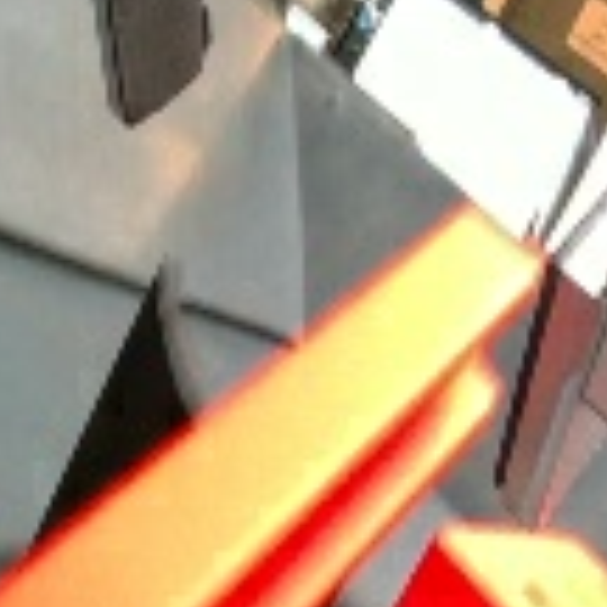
Q1. Find any bar and give the pixel.
A1. (193, 592)

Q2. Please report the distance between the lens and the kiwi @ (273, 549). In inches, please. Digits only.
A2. not in this picture

